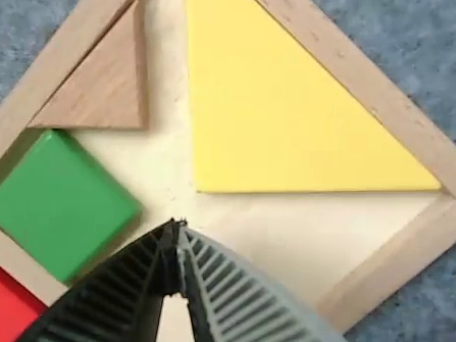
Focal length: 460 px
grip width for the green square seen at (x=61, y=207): 3.6 centimeters
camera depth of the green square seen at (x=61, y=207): 14.1 centimeters
